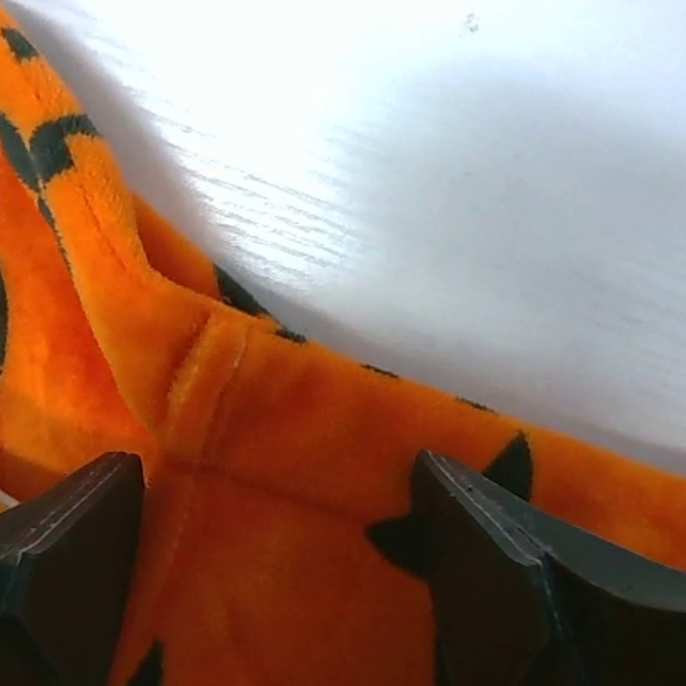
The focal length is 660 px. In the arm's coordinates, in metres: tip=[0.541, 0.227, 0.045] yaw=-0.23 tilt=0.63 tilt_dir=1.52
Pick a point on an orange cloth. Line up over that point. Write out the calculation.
Orange cloth: at (65, 333)
Spot straight below the gripper: (265, 463)
Error right in the picture: about -0.051 m
Error up in the picture: about 0.026 m
Picture right, in the arm's axes = (cos(yaw), sin(yaw)) = (cos(-0.23), sin(-0.23)) = (0.974, -0.228)
Picture up, in the arm's axes = (-sin(yaw), cos(yaw)) = (0.228, 0.974)
Move = error right * picture right + error up * picture up = -0.051 * (0.974, -0.228) + 0.026 * (0.228, 0.974) = (-0.044, 0.037) m
Goal = tip + move = (0.541, 0.227) + (-0.044, 0.037) = (0.497, 0.264) m
Distance to move = sqrt((-0.044)^2 + 0.037^2) = 0.057 m
Lined up before moving (within 0.02 m)? 0.057 >= 0.02, so no
